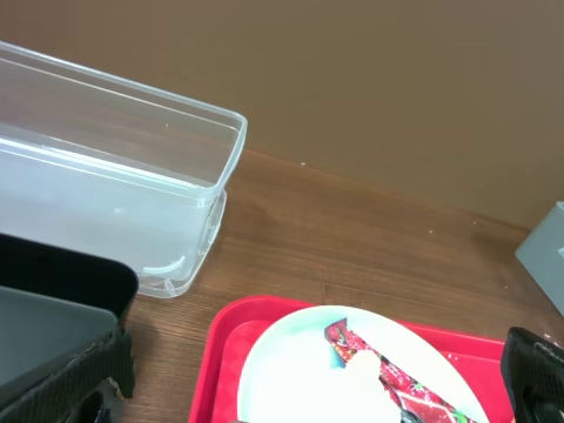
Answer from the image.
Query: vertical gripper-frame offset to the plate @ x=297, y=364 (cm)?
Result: Down by 15.0 cm
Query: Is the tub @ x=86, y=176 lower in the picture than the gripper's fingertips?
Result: No
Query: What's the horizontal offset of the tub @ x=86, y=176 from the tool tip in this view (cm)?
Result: Left by 15.7 cm
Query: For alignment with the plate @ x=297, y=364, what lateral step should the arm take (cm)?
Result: Left by 1.6 cm
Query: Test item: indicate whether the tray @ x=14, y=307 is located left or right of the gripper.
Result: Left
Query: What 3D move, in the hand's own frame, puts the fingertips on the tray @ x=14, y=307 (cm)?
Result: Left by 20.6 cm; down by 9.7 cm; forward by 13.0 cm
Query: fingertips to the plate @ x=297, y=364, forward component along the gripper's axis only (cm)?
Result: 13.0 cm
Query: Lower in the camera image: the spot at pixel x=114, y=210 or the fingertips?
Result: The fingertips
